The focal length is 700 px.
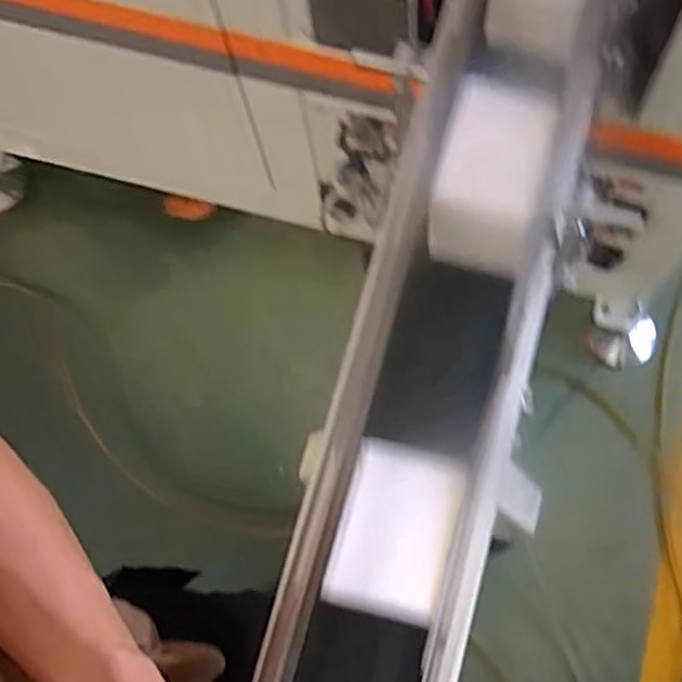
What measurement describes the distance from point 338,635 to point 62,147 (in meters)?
1.232

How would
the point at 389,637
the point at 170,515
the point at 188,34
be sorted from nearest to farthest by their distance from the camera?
the point at 389,637, the point at 188,34, the point at 170,515

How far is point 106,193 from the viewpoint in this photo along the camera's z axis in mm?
1701

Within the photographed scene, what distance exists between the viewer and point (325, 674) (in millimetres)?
607

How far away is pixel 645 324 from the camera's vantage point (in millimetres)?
1458

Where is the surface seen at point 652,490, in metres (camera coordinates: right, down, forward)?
(0.654, 0.316, 1.352)

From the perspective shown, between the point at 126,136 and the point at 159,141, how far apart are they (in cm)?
6.4

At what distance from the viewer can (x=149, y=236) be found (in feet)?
5.625

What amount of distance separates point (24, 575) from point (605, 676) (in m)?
1.226

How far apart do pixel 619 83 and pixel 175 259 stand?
3.479 feet

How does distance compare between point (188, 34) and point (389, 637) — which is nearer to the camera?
point (389, 637)

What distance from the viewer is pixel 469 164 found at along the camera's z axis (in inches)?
24.99

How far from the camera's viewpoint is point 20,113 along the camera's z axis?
1.480 m

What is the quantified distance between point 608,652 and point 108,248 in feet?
4.610

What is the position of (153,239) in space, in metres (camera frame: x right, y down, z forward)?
(-0.405, -0.199, 1.713)

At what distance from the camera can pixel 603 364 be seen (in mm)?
1465

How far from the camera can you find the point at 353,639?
621 millimetres

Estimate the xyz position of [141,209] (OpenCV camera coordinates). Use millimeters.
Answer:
(-425, -262, 1707)

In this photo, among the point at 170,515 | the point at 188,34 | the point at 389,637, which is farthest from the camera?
the point at 170,515

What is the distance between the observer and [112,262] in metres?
1.738

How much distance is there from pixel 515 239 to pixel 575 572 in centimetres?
91.7

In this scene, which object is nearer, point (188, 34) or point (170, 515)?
point (188, 34)
